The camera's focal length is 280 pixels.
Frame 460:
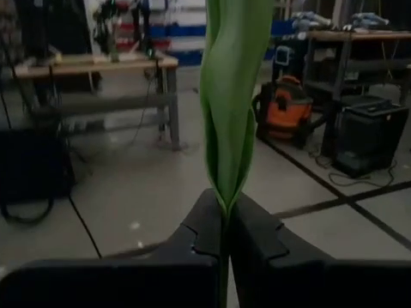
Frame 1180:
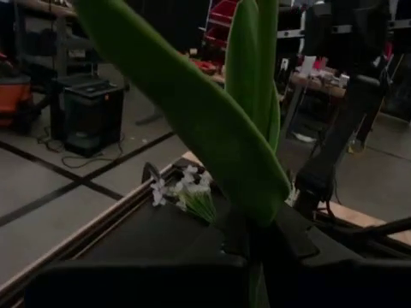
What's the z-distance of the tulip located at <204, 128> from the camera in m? 0.07 metres
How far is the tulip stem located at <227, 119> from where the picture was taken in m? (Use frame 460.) 0.08 metres
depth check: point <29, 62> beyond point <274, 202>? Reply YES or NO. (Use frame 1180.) YES
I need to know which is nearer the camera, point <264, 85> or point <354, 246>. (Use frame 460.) Point <354, 246>
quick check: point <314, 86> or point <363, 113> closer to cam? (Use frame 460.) Point <363, 113>
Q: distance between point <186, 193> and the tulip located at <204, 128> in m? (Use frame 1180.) 0.61 metres
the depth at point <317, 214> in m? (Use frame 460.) 1.87 metres
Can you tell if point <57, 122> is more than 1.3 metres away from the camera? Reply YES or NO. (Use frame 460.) YES
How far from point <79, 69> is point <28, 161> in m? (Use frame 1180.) 1.71 metres
